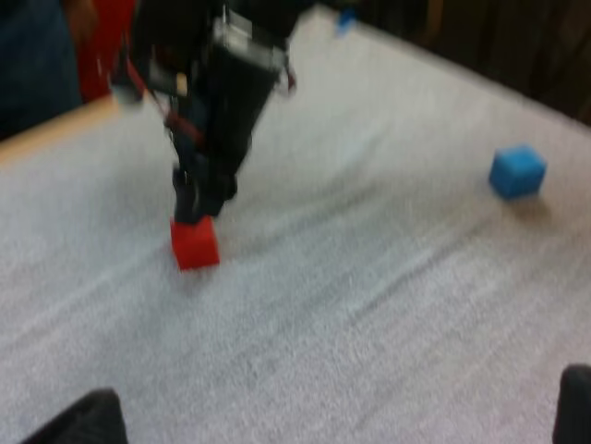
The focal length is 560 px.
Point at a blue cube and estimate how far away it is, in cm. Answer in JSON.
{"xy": [517, 170], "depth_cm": 57.6}
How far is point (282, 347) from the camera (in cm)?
48.2
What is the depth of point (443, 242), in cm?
56.2
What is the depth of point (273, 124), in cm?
71.0
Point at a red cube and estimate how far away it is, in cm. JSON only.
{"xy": [195, 246], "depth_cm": 50.6}
